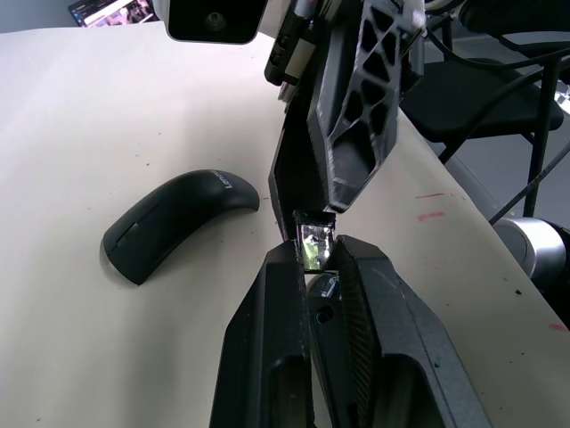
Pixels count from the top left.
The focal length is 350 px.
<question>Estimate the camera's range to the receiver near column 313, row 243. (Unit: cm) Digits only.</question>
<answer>9.8</answer>
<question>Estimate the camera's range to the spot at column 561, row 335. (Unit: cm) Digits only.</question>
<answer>18.6</answer>
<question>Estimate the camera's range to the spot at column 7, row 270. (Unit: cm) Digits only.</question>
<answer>23.0</answer>
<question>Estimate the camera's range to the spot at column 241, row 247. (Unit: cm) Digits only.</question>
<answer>23.7</answer>
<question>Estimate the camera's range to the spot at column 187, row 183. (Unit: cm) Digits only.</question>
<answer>24.1</answer>
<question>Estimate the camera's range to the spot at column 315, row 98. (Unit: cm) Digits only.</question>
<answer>9.8</answer>
